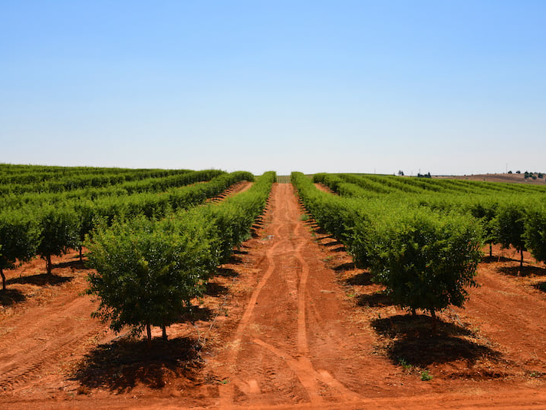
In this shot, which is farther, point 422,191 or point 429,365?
point 422,191

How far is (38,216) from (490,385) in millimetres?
20843

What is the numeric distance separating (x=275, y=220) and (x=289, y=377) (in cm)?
3988

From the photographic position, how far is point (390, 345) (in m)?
12.3

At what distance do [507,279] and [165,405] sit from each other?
1978cm

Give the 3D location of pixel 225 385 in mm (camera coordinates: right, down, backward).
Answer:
(-1211, 4634, -9824)

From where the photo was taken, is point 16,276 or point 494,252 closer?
point 16,276

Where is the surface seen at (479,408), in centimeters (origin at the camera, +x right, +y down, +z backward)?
(453, 447, -850)

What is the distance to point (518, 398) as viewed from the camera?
349 inches

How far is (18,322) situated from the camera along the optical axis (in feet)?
47.0

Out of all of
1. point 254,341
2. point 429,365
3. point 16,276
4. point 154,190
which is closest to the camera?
point 429,365

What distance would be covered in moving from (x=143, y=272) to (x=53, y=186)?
50.9 meters

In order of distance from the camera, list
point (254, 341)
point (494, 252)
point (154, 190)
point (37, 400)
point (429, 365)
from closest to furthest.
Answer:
point (37, 400)
point (429, 365)
point (254, 341)
point (494, 252)
point (154, 190)

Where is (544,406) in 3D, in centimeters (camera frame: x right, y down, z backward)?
(594, 440, -849)

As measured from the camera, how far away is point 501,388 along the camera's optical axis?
9.35m

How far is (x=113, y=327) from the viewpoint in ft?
34.8

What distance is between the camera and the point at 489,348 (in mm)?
11526

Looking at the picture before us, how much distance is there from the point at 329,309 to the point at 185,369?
25.5 feet

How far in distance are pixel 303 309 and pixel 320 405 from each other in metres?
7.70

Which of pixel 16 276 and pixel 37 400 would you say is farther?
pixel 16 276

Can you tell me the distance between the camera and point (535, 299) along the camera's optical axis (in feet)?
55.8

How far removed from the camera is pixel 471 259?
1174cm

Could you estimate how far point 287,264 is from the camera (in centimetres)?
2622
